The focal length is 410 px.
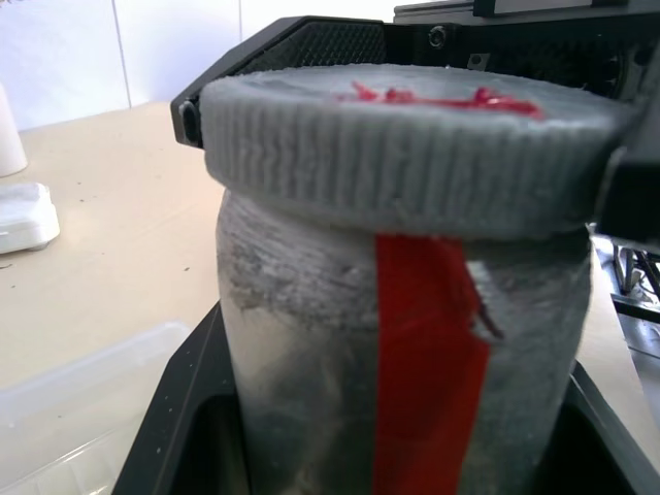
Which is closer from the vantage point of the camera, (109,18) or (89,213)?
(89,213)

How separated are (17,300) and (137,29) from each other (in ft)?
1.903

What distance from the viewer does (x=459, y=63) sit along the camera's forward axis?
9.8cm

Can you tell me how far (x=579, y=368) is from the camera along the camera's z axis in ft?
0.230

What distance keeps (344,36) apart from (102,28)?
69.8 centimetres

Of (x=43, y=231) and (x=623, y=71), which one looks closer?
(x=623, y=71)

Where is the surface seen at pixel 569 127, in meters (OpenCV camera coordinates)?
(0.030, -0.015, 0.050)

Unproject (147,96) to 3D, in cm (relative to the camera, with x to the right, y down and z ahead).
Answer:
(-32.5, -27.2, 72.0)

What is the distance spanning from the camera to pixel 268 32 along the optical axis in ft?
0.292

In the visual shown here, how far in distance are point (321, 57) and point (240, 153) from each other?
4.1 centimetres

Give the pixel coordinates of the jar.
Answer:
[309,339]

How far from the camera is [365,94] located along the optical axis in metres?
0.056

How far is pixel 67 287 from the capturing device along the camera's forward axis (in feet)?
0.888

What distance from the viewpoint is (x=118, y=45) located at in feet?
2.114

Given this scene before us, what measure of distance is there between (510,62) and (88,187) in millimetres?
417

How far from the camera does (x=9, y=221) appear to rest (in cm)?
28.7

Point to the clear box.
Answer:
(83, 403)

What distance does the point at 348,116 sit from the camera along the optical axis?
5.2 centimetres

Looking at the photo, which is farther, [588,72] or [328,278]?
[588,72]
